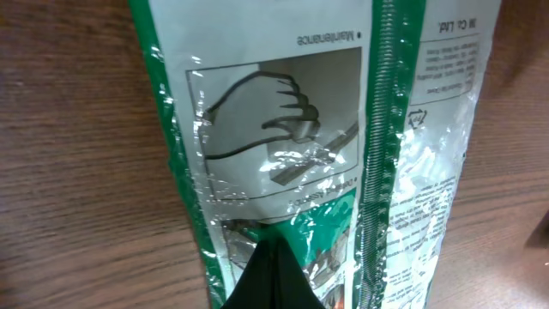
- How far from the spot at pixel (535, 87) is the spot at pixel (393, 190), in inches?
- The distance is about 5.1 in.
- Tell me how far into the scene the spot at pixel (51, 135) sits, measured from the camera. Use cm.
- About 7.2 cm from the camera.
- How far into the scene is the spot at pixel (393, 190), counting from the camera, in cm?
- The spot at pixel (393, 190) sits about 11.6 cm away.
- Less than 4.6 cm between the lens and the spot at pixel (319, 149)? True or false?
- False.
